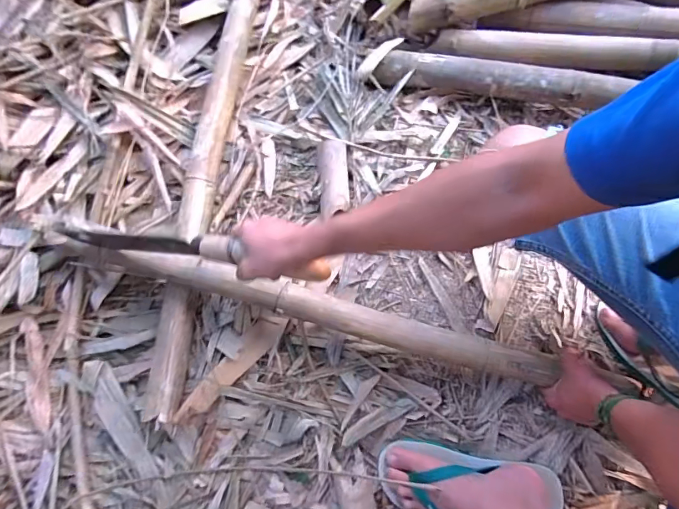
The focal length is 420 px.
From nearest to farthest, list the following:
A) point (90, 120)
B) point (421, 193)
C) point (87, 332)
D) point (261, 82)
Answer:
point (421, 193)
point (87, 332)
point (90, 120)
point (261, 82)

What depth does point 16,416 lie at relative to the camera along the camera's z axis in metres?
0.69

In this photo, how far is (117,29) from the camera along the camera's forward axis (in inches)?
32.56

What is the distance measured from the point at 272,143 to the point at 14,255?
455 millimetres

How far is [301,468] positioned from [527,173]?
1.789ft

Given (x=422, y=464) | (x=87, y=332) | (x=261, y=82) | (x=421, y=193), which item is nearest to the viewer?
(x=421, y=193)

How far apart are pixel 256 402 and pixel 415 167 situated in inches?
19.91

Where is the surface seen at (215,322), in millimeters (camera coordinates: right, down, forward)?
(-200, 111, 708)

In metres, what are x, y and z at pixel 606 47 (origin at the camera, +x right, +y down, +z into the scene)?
(0.584, -0.452, 0.885)

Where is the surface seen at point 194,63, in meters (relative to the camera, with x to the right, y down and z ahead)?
(-0.285, -0.381, 0.867)

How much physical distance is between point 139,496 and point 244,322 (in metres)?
0.29

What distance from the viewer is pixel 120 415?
2.256 ft

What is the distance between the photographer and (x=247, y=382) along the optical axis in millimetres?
692

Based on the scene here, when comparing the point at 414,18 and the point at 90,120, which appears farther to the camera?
the point at 414,18

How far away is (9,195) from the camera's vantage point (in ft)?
2.47

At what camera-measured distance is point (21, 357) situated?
2.345 ft

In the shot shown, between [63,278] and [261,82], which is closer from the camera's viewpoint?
[63,278]

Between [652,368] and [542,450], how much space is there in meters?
0.22

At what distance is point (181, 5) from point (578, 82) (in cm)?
81.3

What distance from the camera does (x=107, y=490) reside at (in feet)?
2.17

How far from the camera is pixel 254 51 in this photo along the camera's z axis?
36.15 inches

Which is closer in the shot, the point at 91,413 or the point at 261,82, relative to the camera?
the point at 91,413

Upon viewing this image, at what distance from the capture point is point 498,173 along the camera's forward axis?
356mm
